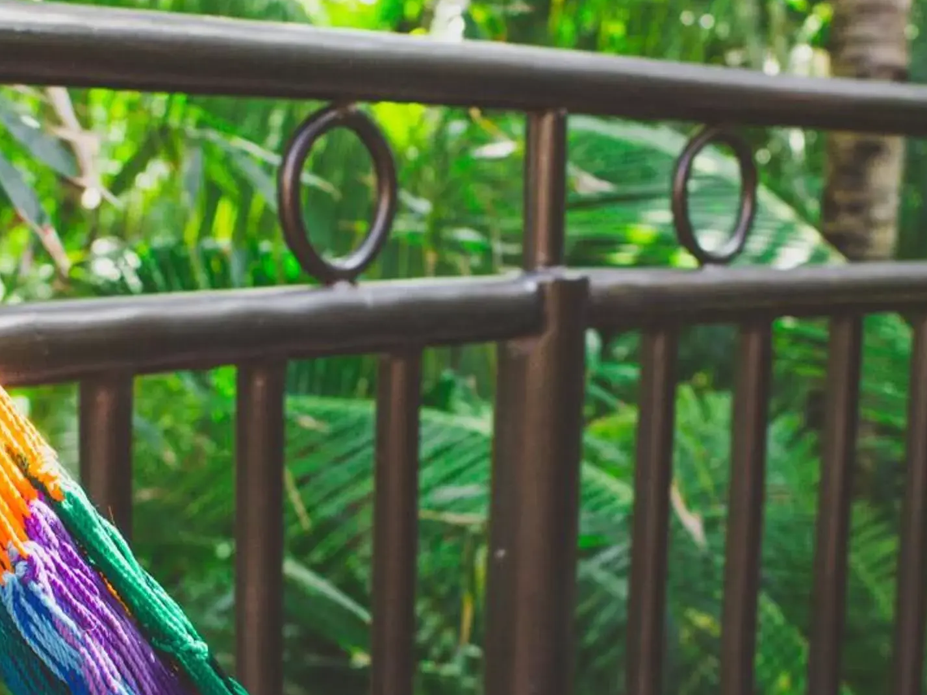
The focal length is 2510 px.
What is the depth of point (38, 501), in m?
1.316
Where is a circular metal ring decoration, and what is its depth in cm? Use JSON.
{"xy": [297, 193], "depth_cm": 166.6}
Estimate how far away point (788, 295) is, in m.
1.956
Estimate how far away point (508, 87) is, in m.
1.742
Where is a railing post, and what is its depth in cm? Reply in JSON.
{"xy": [535, 480], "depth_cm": 184.2}
